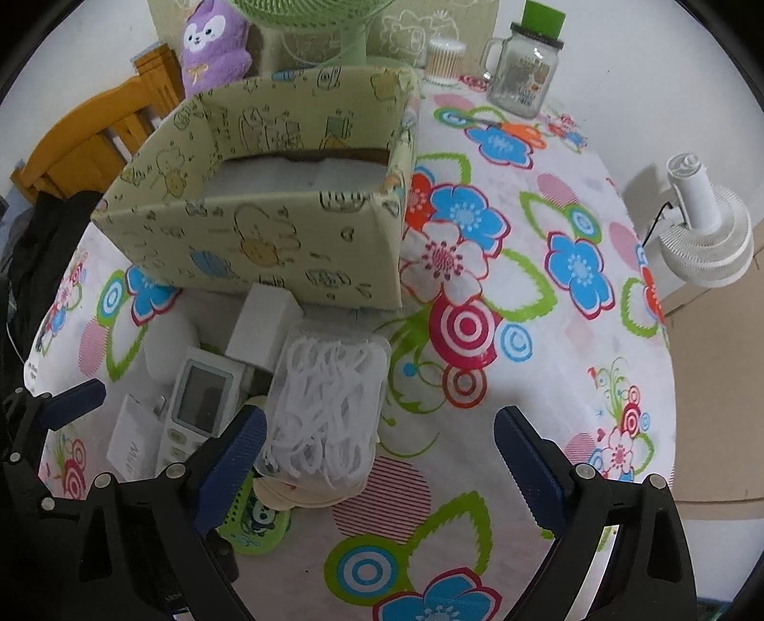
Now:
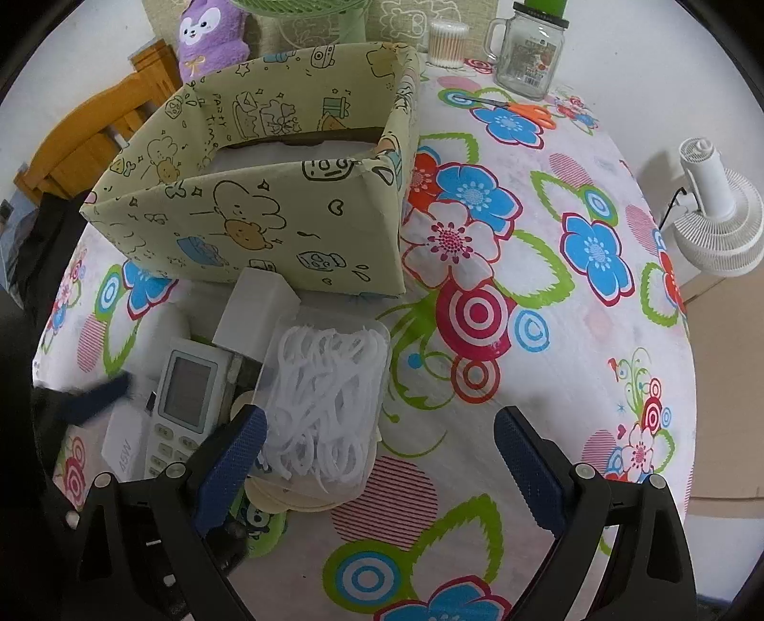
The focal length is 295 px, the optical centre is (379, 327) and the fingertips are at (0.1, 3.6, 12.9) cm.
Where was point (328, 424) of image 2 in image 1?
[335, 428]
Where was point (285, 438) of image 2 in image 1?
[295, 440]
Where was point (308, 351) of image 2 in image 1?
[315, 361]
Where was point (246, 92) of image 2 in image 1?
[253, 108]
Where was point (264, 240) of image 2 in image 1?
[277, 259]
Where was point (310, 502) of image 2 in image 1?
[315, 499]
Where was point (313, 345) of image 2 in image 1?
[320, 356]
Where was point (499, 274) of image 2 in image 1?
[487, 290]
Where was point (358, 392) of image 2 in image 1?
[362, 398]
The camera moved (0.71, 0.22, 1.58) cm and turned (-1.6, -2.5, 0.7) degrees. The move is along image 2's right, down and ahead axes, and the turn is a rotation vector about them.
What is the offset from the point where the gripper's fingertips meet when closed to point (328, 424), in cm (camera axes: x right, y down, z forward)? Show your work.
In image 1: (335, 428)
Lens distortion: small
Corrected for the turn = (335, 428) rotated by (1.6, 2.5, -0.7) degrees = (350, 419)
Parallax in x = 350 - 328 = 22 px
Pixels from centre = 350 - 379 = -29 px
Depth = (focal length * move right - pixels from centre * move ahead) / parallax = (295 * 0.71 - (-29) * 1.58) / 22 = (209.45 - (-45.82)) / 22 = 255.27 / 22 = 11.6 cm
Right of the camera ≈ -2.1 cm
Down from the camera ≈ 4.0 cm
Offset = (right, down, depth) - fingertips = (-2.1, 4.0, 11.6) - (0.1, 3.6, 12.9) = (-2.2, 0.4, -1.3) cm
Would the fingertips close on that exact spot? maybe
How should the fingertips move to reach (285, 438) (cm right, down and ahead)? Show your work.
In image 1: (295, 440)
Lens distortion: small
Corrected for the turn = (295, 440) rotated by (1.6, 2.5, -0.7) degrees = (311, 430)
Parallax in x = 311 - 285 = 26 px
Pixels from centre = 311 - 379 = -68 px
Depth = (focal length * move right - pixels from centre * move ahead) / parallax = (295 * 0.71 - (-68) * 1.58) / 26 = (209.45 - (-107.44)) / 26 = 316.89 / 26 = 12.2 cm
Right of the camera ≈ -4.3 cm
Down from the camera ≈ 5.0 cm
Offset = (right, down, depth) - fingertips = (-4.3, 5.0, 12.2) - (0.1, 3.6, 12.9) = (-4.4, 1.4, -0.7) cm
Would the fingertips close on that exact spot? maybe
